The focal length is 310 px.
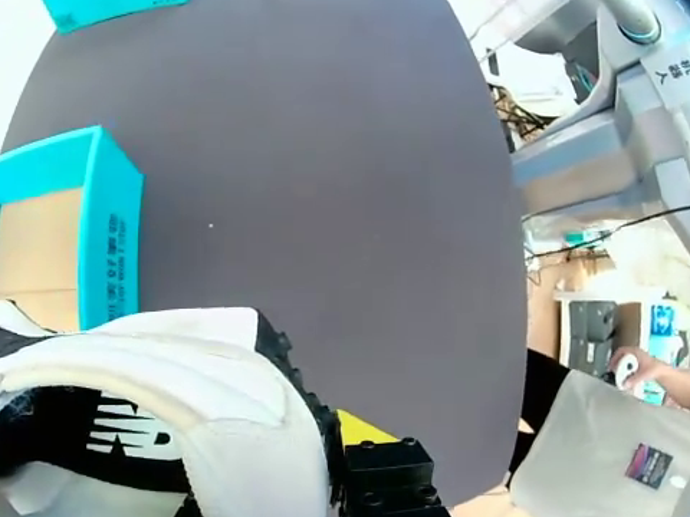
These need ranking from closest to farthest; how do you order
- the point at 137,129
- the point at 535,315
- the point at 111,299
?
the point at 111,299 < the point at 137,129 < the point at 535,315

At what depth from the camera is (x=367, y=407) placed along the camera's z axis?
1.275 feet

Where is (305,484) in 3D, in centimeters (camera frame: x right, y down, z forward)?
(-0.9, 5.6, 6.0)

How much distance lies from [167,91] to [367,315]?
0.448 meters

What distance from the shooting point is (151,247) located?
32.6 cm

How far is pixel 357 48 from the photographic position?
1.525 feet

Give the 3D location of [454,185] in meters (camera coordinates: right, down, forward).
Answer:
(0.186, -0.125, 0.482)

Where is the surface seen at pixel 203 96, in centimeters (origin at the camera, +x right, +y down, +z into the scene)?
(-19.8, -24.7, 36.9)

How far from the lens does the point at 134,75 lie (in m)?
0.336

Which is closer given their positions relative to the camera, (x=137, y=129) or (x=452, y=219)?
(x=137, y=129)

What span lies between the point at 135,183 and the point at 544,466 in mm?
914

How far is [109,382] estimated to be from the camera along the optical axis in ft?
0.184

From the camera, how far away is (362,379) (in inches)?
15.41

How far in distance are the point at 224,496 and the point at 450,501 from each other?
0.601 m

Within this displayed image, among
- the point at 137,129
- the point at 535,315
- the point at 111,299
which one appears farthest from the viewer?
the point at 535,315

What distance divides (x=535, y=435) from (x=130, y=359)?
818 millimetres

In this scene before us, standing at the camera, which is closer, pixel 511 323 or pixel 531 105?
pixel 511 323

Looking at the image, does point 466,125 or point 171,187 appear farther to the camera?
point 466,125

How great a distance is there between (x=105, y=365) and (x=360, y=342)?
359mm

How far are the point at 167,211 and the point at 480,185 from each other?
0.502m

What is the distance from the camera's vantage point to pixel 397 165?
449 mm

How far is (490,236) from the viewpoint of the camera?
1.625 feet

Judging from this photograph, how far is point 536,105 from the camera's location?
3.836 feet
